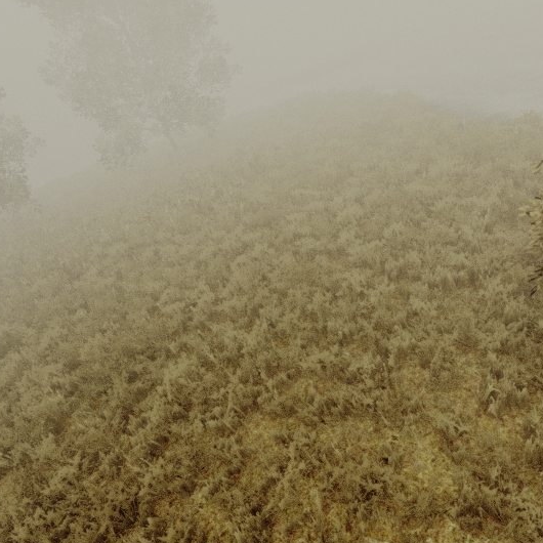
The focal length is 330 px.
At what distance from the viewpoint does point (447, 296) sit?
5596 mm

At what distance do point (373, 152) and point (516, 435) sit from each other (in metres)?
9.45

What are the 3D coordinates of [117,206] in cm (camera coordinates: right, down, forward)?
(-813, -343, 1716)

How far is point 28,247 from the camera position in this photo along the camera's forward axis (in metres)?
14.3

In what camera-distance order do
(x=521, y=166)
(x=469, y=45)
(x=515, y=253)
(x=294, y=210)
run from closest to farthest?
1. (x=515, y=253)
2. (x=521, y=166)
3. (x=294, y=210)
4. (x=469, y=45)

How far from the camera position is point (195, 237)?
9.90m

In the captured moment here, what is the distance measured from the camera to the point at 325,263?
6.92m

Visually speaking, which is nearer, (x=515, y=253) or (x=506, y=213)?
(x=515, y=253)

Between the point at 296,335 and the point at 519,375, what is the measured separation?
3096 mm

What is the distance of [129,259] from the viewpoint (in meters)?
11.3

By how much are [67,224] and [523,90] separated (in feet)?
71.8

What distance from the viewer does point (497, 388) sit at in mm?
3864

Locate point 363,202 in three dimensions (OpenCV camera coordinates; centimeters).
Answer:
(256, -194, 921)

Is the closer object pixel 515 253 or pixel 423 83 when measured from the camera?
pixel 515 253

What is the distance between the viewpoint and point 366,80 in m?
29.7

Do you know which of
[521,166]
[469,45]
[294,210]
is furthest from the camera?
[469,45]

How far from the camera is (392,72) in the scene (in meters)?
29.1

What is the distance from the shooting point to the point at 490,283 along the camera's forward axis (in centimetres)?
504

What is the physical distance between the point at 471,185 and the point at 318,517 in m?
7.27

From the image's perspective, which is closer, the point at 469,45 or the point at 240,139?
the point at 240,139

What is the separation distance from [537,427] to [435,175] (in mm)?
6567

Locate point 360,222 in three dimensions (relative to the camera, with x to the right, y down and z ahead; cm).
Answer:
(215, -119, 799)

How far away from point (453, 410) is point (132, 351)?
5.66 meters
